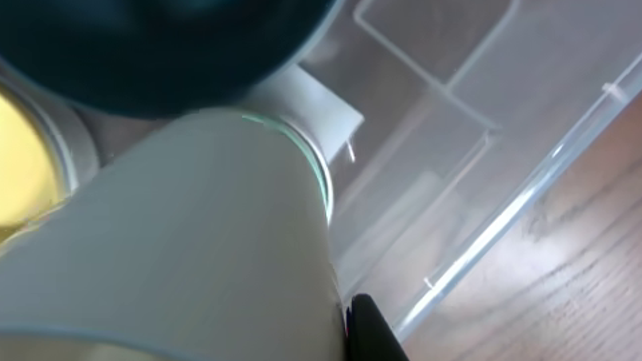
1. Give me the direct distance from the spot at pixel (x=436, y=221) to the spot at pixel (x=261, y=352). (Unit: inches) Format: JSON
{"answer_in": 9.1}
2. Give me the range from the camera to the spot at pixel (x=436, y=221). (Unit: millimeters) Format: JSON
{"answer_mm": 276}
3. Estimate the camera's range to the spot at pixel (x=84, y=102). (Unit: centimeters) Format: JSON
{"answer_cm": 16.7}
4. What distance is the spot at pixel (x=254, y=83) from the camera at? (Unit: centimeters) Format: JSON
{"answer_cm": 17.9}
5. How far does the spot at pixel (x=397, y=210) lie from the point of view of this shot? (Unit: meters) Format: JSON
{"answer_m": 0.275}
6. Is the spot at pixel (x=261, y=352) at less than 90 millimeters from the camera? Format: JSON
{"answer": true}
